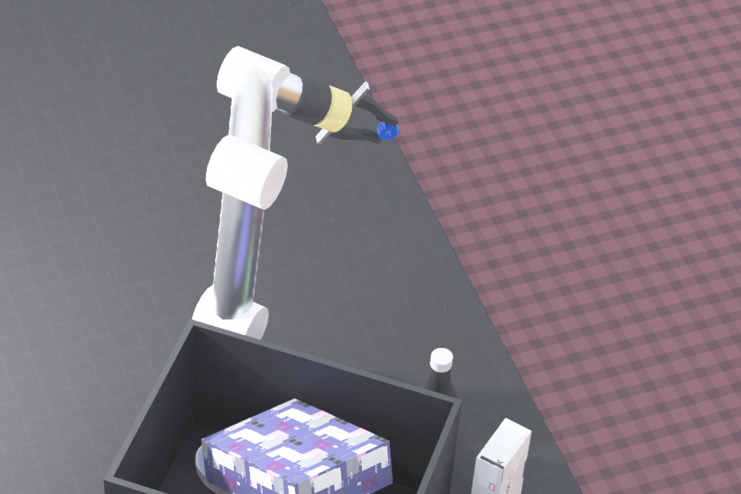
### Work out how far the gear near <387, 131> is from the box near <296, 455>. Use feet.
Straight line: 2.4 feet.

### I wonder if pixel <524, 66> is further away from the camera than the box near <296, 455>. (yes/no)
yes

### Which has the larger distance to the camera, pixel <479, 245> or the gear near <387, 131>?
Probably pixel <479, 245>.

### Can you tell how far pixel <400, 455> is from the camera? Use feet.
About 10.6 feet from the camera.

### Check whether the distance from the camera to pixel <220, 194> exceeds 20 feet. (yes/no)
no

